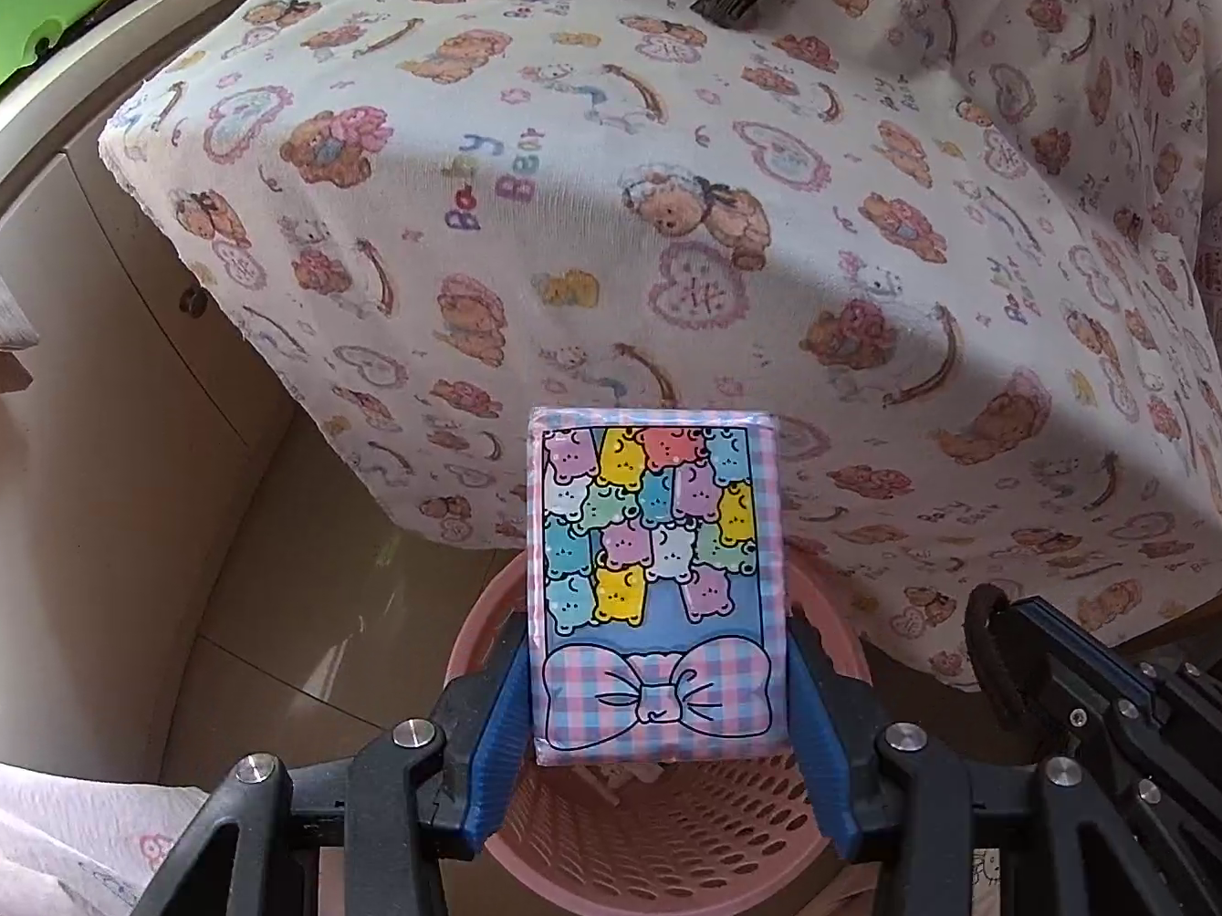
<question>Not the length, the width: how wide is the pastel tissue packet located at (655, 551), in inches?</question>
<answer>2.0 in</answer>
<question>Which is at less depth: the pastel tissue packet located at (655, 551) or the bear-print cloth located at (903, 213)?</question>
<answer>the pastel tissue packet</answer>
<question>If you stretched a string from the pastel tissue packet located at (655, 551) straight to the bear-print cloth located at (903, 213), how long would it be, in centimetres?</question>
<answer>13.8 cm</answer>
